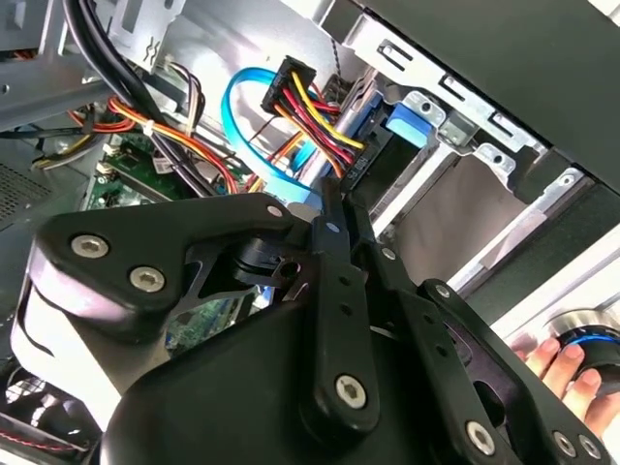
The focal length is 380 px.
pixel (273, 58) camera depth - 28.8 cm
pixel (145, 181) camera range - 30.1 cm
pixel (418, 51) rearward offset from pixel (284, 381) - 5.5 cm
pixel (213, 251) camera range - 9.9 cm
deeper object, pixel (441, 232) vs pixel (396, 114) - pixel (441, 232)
estimated 3D distance, pixel (213, 251) to pixel (441, 232) - 19.4 cm
